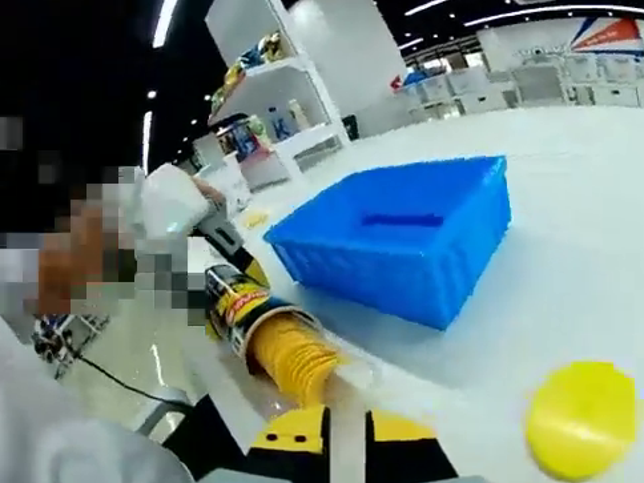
distance from camera to the surface at <237, 89>: 113.6cm
estimated depth of the surface at <326, 197>: 36.6cm
closest to lens, the surface at <515, 323> or the surface at <305, 190>: the surface at <515, 323>
the surface at <351, 272> camera depth: 22.4cm
closest between the surface at <385, 273> and the surface at <506, 83>: the surface at <385, 273>
3D dist the surface at <506, 83> to the surface at <385, 273>: 244.1cm
